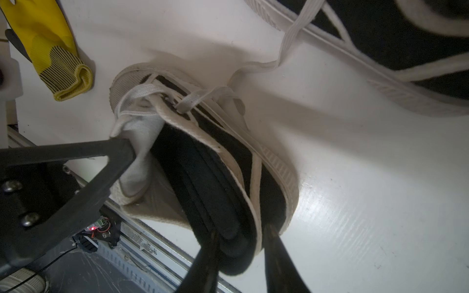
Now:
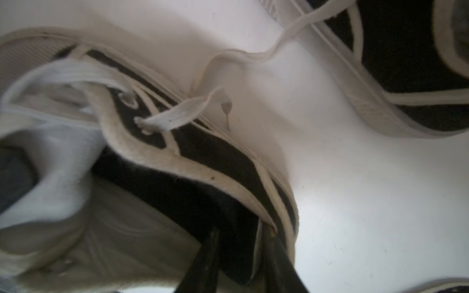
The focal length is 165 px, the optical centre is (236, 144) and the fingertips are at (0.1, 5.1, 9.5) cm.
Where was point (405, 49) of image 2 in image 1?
[383, 29]
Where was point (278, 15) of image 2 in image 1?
[278, 27]
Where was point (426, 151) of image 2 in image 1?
out of view
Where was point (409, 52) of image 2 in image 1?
[389, 30]
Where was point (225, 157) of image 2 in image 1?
[232, 145]
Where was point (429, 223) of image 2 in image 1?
out of view
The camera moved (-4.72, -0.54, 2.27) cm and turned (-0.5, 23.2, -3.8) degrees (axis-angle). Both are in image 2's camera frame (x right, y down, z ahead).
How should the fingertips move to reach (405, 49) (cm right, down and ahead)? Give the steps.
In image 1: (383, 29)
Lens distortion: small
Without the rotation = (383, 29) rotated by (0.5, -23.2, 3.8) degrees = (297, 58)
Parallax in x = 297 - 405 = -108 px
Pixels from centre = 297 - 236 = 61 px
Depth = (focal length · move right - pixels from centre · move ahead) / parallax = (165 · (-4.72) - 61 · 2.27) / (-108) = (-778.8 - 138.47) / (-108) = -917.27 / (-108) = 8.5 cm
Right of the camera ≈ 8.7 cm
Down from the camera ≈ -4.6 cm
From the fingertips = (right, down, depth) - fingertips = (8.7, -4.6, 8.5) - (0.1, 5.1, 9.5) = (8.6, -9.7, -1.0) cm
If I closed now, would that point be between the fingertips? no
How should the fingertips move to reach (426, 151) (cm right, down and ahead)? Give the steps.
In image 1: out of view, so can't triangulate
Depth ≈ 16.6 cm
Right of the camera = (x - centre x) · depth / focal length = (426 - 236) · 16.6 / 165 = 19.1 cm
Down from the camera = (y - centre y) · depth / focal length = (151 - 144) · 16.6 / 165 = 0.7 cm
From the fingertips = (right, down, depth) - fingertips = (19.1, 0.7, 16.6) - (0.1, 5.1, 9.5) = (19.0, -4.4, 7.1) cm
If I closed now, would that point be between the fingertips? no
